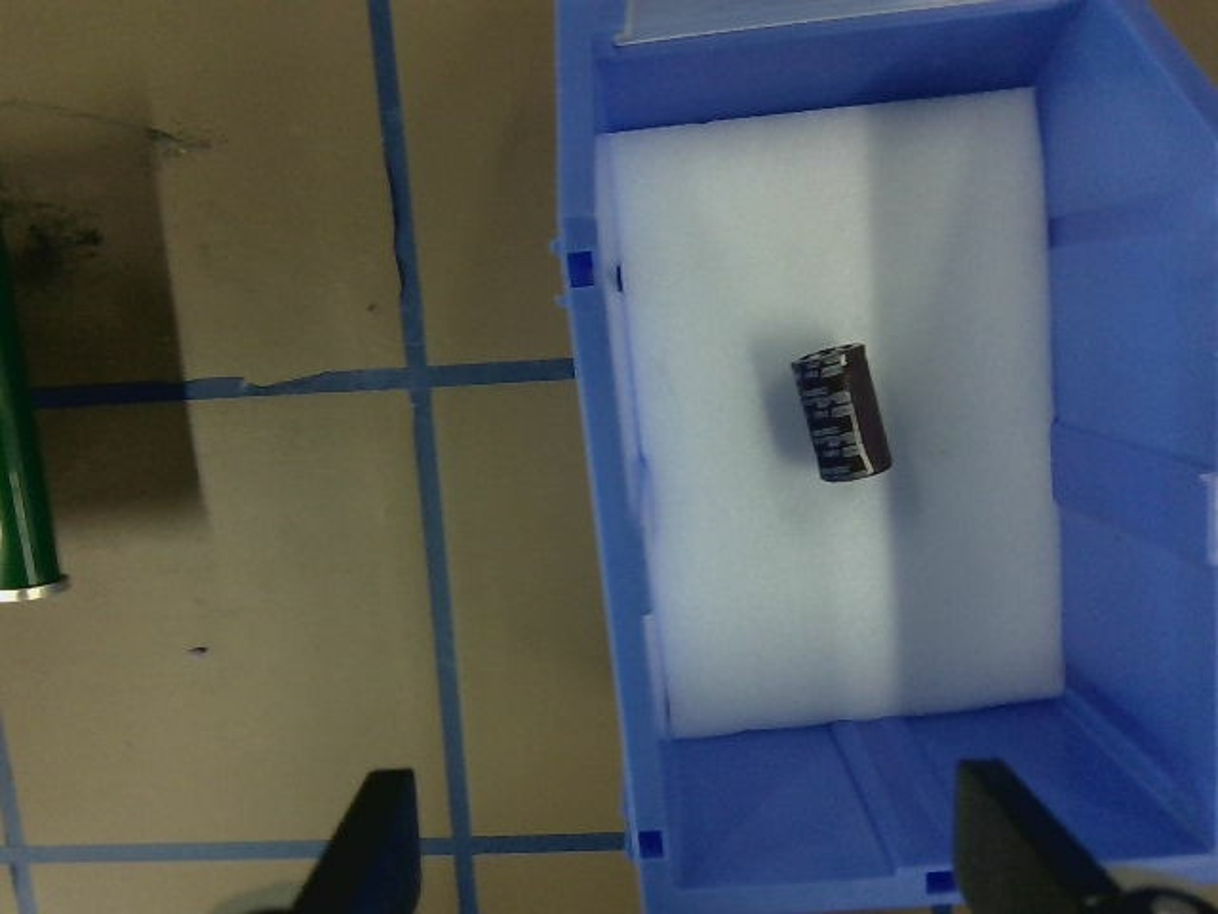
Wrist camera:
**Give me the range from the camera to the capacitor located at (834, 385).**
Approximately 359 millimeters.

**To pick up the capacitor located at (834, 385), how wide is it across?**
Approximately 30 millimeters.

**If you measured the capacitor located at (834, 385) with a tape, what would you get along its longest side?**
I'd put the capacitor located at (834, 385) at 56 millimeters.

